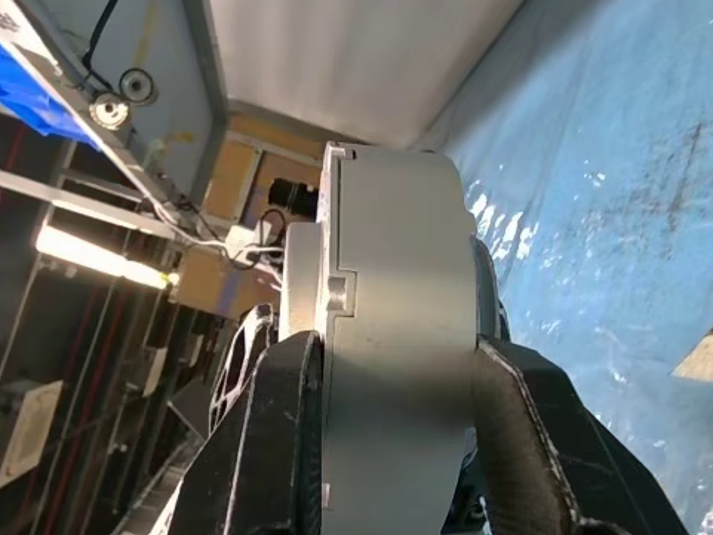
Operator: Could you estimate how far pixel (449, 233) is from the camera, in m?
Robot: 0.105 m
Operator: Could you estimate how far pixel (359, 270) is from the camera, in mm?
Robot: 97 mm
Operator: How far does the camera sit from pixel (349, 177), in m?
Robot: 0.110 m
